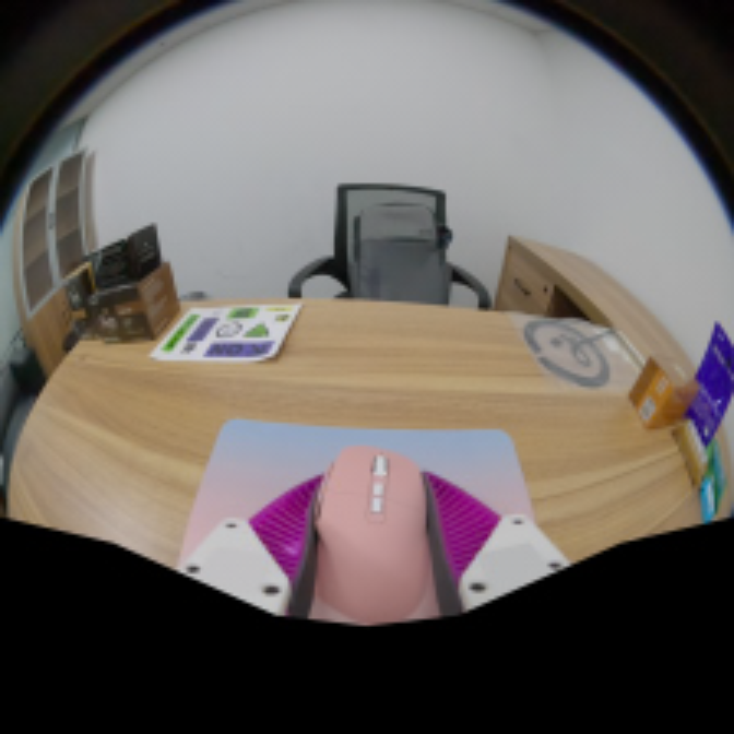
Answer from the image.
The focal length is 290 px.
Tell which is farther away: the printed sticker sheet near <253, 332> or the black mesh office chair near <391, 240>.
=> black mesh office chair
